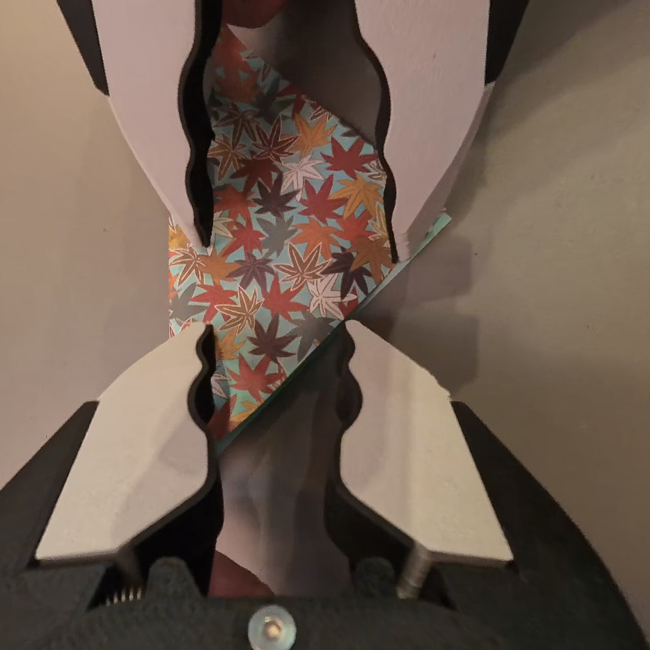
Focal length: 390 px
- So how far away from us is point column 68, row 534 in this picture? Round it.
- Roughly 6 cm from the viewpoint.
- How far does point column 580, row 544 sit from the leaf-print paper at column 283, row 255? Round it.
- Best guess: 12 cm.
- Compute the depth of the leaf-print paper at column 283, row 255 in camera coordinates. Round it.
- That's 15 cm.
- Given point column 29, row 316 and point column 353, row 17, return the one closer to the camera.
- point column 353, row 17
